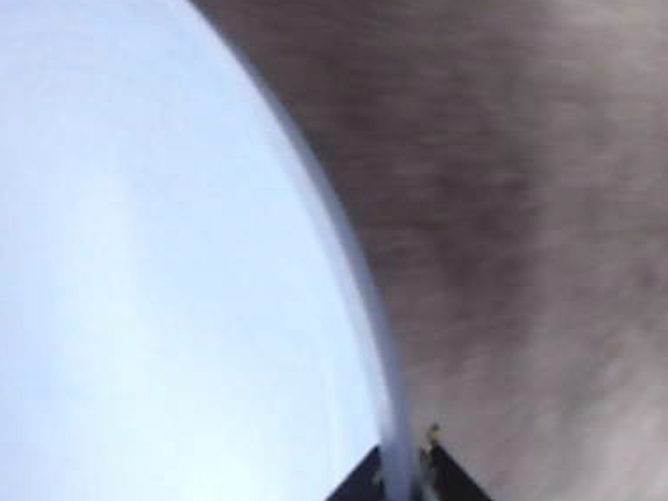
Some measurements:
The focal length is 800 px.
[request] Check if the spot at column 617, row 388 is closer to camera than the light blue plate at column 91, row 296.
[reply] yes
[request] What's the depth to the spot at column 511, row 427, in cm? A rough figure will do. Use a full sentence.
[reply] Looking through the camera, the spot at column 511, row 427 is about 16 cm away.
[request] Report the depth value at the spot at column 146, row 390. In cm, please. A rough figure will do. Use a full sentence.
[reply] Looking through the camera, the spot at column 146, row 390 is about 17 cm away.
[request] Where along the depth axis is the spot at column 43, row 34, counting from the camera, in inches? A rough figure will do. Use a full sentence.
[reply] The range from the camera to the spot at column 43, row 34 is 7 in.
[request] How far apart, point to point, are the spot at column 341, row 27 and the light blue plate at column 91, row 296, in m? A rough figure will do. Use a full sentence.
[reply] In the real scene, the spot at column 341, row 27 and the light blue plate at column 91, row 296 are separated by 0.08 m, point to point.
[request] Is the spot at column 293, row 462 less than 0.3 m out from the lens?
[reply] yes
